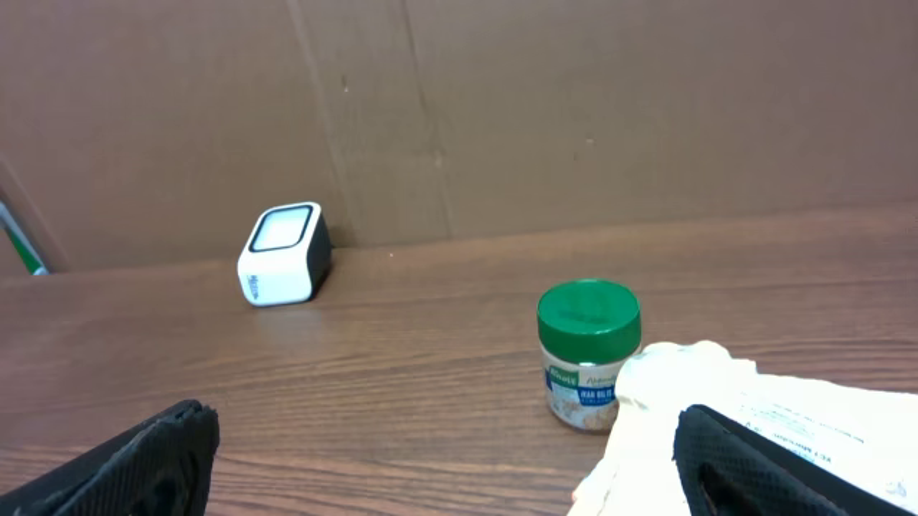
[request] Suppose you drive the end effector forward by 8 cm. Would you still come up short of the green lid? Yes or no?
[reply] Yes
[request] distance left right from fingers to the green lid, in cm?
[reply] 8.6 right
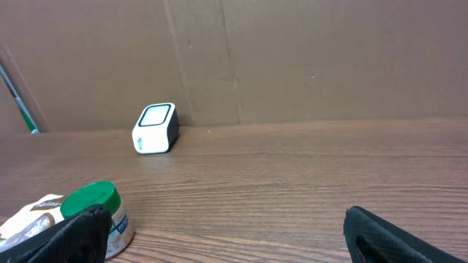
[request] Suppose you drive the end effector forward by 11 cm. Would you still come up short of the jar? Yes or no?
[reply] Yes
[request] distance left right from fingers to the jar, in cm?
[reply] 17.6 left
